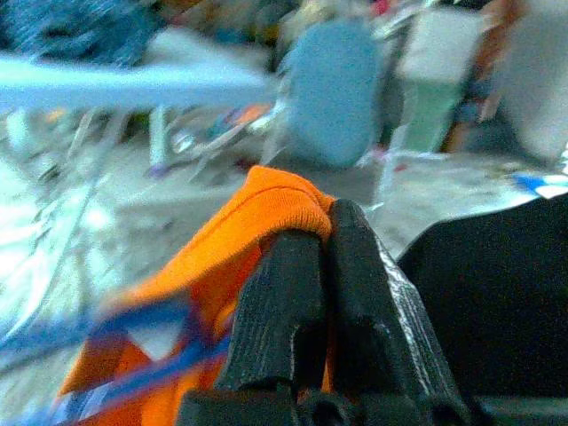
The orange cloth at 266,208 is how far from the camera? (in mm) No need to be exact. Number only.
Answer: 79
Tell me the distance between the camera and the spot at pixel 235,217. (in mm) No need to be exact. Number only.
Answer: 86
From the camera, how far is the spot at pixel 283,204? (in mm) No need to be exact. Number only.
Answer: 78
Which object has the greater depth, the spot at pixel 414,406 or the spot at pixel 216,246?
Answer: spot at pixel 216,246
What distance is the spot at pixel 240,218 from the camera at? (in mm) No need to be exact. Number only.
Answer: 83
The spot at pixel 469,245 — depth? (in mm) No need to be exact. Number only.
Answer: 353
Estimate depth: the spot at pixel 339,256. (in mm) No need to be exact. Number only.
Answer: 69
